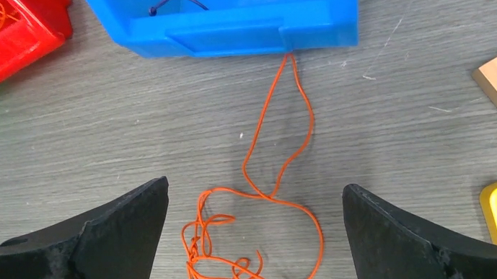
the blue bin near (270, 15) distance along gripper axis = 8.3 cm
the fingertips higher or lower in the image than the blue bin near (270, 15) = lower
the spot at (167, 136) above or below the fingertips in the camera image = above
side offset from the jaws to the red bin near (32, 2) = left: 17.8 cm
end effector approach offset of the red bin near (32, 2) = 16.5 cm
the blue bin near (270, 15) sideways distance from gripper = right: 0.8 cm
